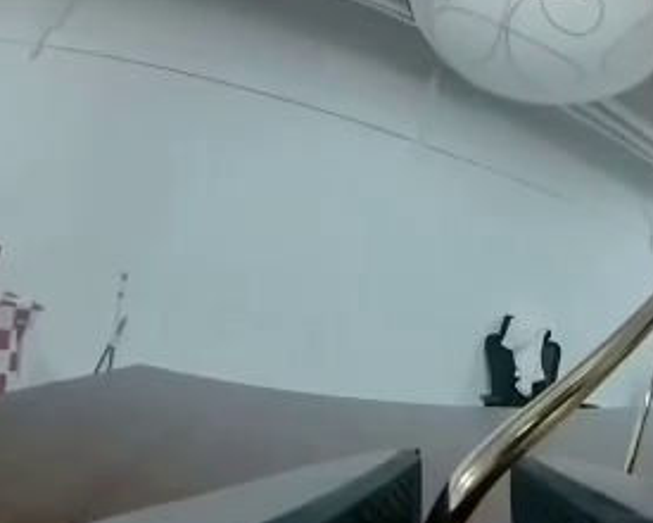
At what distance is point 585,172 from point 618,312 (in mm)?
1192

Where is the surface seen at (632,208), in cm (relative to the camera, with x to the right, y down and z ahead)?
(257.2, -51.1, 230.5)

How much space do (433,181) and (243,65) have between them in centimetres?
131.8

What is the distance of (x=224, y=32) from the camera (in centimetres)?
208.3

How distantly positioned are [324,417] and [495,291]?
6.127 ft

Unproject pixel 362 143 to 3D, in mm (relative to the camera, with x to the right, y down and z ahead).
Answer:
(182, -685, 2078)

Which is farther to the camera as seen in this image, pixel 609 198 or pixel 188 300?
pixel 609 198

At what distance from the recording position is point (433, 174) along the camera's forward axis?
6.900 ft

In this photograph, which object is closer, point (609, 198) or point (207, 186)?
point (207, 186)

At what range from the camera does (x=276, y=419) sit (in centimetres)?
44.4

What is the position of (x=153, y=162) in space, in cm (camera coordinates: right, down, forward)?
(-92.7, -50.3, 194.0)

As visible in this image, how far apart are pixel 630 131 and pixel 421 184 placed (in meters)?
1.71

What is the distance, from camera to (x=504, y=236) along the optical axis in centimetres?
210.1

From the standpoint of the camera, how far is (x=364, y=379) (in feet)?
6.22

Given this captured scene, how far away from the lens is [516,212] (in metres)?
2.14

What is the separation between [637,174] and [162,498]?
3.71 m

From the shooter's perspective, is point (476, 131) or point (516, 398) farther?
point (476, 131)

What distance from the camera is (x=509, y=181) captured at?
7.102ft

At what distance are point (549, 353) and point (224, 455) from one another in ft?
6.84

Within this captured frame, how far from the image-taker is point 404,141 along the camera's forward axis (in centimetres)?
211.2

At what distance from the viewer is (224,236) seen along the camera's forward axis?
76.00 inches
